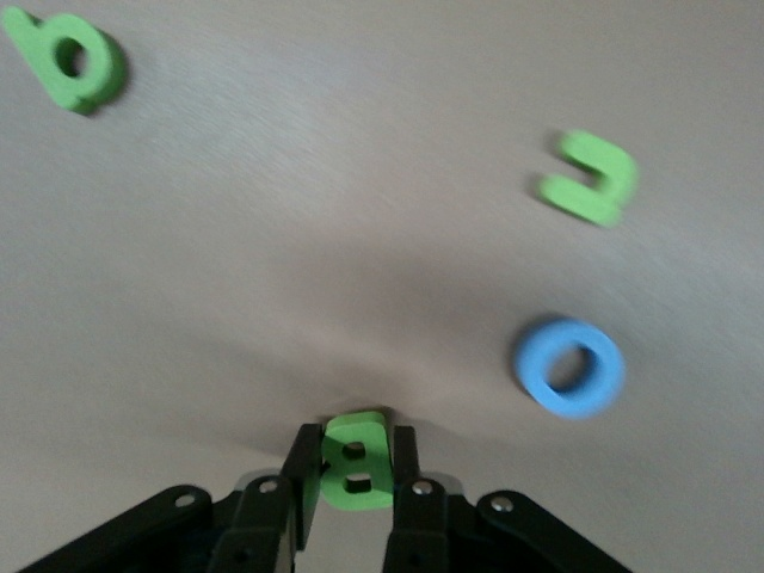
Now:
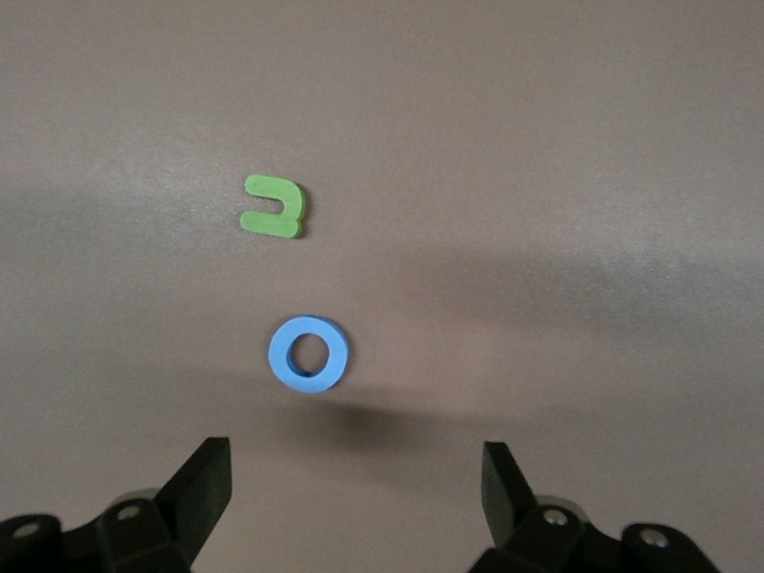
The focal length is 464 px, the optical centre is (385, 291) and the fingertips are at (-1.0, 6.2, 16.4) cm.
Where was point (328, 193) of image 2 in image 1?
[657, 181]
